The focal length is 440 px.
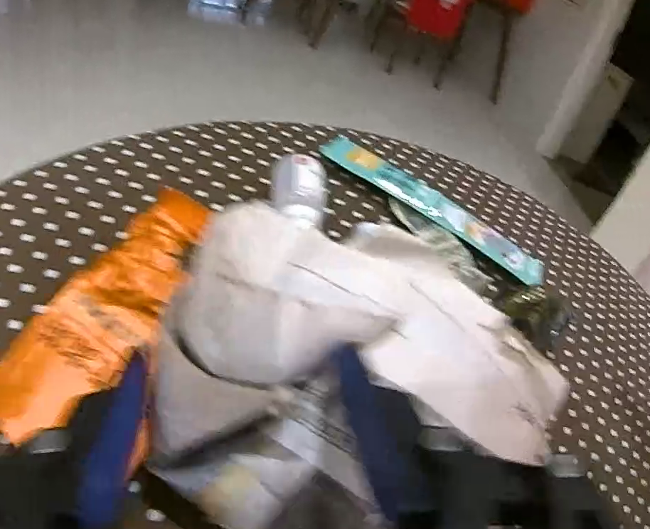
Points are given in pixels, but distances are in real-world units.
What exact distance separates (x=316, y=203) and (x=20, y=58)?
86.77 inches

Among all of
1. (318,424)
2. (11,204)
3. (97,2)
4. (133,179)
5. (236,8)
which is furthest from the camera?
(236,8)

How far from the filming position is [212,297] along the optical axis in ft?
0.37

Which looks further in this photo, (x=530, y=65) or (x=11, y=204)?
(x=530, y=65)

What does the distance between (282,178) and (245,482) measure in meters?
0.15

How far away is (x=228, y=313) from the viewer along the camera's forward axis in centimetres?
11.1

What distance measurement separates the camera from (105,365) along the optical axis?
0.408ft

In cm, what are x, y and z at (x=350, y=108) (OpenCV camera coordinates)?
(14.7, -76.6, 209.5)

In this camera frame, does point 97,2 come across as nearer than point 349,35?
Yes

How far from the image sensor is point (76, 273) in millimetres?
152

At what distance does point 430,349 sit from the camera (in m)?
0.12

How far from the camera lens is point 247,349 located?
4.24 inches

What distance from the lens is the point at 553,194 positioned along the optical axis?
2260 millimetres

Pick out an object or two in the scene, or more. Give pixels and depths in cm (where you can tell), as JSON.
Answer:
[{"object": "crumpled white paper bag", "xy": [309, 296]}, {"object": "orange wrapper", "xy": [102, 317], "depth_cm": 13.4}, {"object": "white bottle", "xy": [299, 182], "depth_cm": 20.7}, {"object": "teal packet", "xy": [437, 211], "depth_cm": 24.4}]

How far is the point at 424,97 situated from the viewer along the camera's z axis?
257.2 centimetres

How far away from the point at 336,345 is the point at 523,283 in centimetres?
16.2

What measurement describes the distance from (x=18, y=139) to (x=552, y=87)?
9.791ft

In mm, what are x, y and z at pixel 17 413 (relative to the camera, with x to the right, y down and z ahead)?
(-91, 47, 104)
